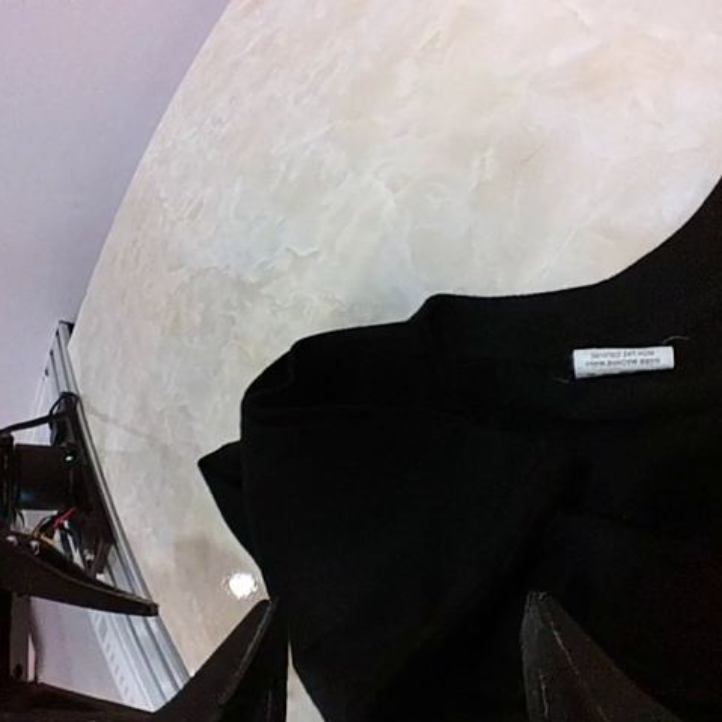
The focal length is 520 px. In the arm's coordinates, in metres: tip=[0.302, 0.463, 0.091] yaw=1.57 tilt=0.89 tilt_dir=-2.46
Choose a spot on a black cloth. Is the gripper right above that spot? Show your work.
Black cloth: at (424, 474)
Going straight down, the gripper lands at: (506, 582)
Offset right in the image ≈ -0.026 m
Offset up in the image ≈ 0.031 m
Image right, in the arm's axes = (cos(yaw), sin(yaw)) = (cos(1.57), sin(1.57)) = (0.001, 1.000)
Image up, in the arm's axes = (-sin(yaw), cos(yaw)) = (-1.000, 0.001)
Move = offset right × image right + offset up × image up = -0.026 × (0.001, 1.000) + 0.031 × (-1.000, 0.001) = (-0.031, -0.026) m
Target = tip + move = (0.302, 0.463) + (-0.031, -0.026) = (0.271, 0.437) m
Distance to move = √((-0.031)² + (-0.026)²) = 0.040 m
Lined up (within 0.02 m)? 0.040 ≥ 0.02, so no
